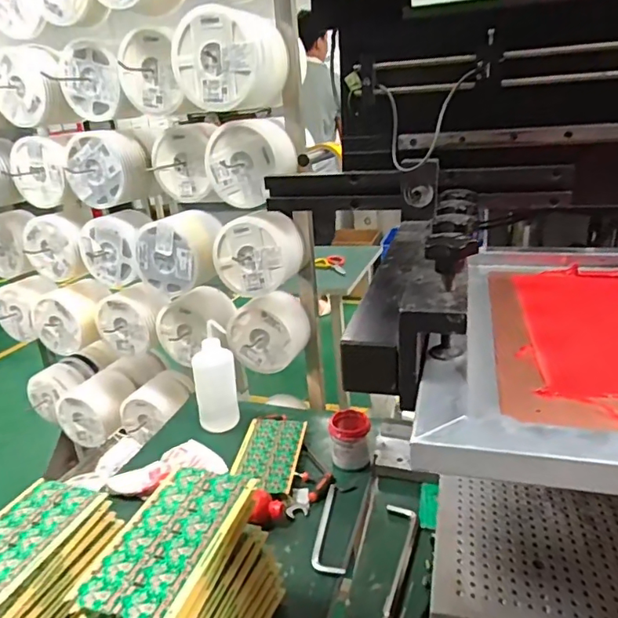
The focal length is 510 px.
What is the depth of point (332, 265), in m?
1.69
